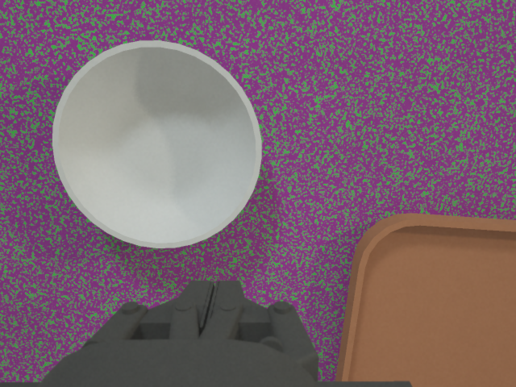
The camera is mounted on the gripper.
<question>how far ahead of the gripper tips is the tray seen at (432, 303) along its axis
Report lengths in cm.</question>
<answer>10</answer>
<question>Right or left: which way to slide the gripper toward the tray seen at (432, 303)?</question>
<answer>right</answer>
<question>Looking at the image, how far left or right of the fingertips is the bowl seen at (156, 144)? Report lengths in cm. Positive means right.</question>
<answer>-4</answer>
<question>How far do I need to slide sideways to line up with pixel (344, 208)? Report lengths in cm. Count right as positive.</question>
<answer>+7</answer>
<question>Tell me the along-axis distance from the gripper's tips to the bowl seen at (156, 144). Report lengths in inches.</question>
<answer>4</answer>
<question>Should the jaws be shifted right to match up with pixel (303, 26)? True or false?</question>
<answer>True</answer>
